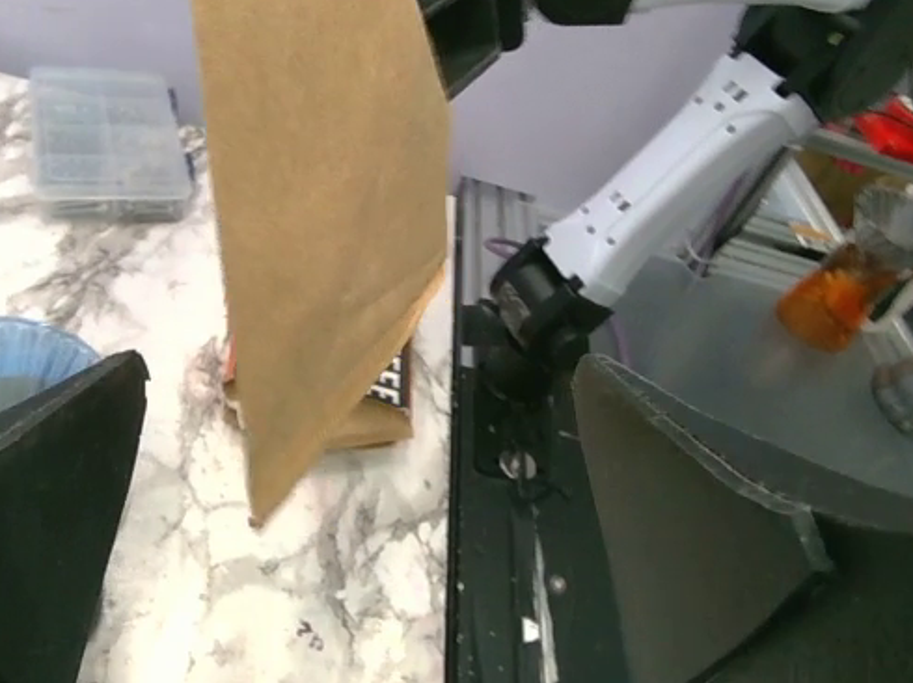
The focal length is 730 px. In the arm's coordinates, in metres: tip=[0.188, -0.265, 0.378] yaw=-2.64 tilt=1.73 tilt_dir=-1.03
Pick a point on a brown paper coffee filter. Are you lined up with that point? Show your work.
Brown paper coffee filter: at (325, 107)
Where the gripper would land if lowered vertically: (349, 401)
Gap right in the picture ≈ -0.017 m
Gap up in the picture ≈ 0.014 m
Picture right, in the arm's axes = (cos(yaw), sin(yaw)) = (cos(-2.64), sin(-2.64)) = (-0.877, -0.481)
Picture up, in the arm's axes = (-sin(yaw), cos(yaw)) = (0.481, -0.877)
Move = gap right * picture right + gap up * picture up = -0.017 * (-0.877, -0.481) + 0.014 * (0.481, -0.877) = (0.022, -0.004) m
New position = tip + move = (0.188, -0.265) + (0.022, -0.004) = (0.210, -0.269) m
Length of the move = sqrt(0.022^2 + (-0.004)^2) = 0.022 m
Lined up (within 0.02 m)? 0.022 >= 0.02, so no
